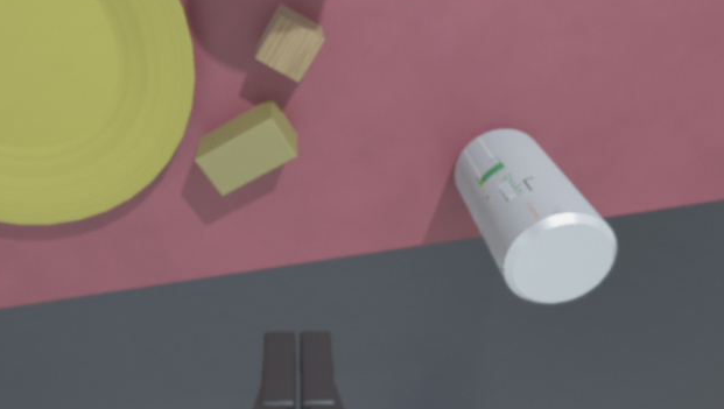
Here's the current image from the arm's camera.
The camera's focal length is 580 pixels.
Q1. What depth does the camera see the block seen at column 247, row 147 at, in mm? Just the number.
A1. 377

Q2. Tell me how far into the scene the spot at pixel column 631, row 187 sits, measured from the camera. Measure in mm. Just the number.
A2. 477

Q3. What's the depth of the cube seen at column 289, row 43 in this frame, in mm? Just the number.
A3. 351

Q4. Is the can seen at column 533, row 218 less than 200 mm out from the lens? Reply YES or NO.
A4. NO

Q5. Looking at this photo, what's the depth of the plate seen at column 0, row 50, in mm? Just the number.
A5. 357

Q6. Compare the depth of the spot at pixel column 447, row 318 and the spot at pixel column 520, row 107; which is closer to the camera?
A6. spot at pixel column 520, row 107

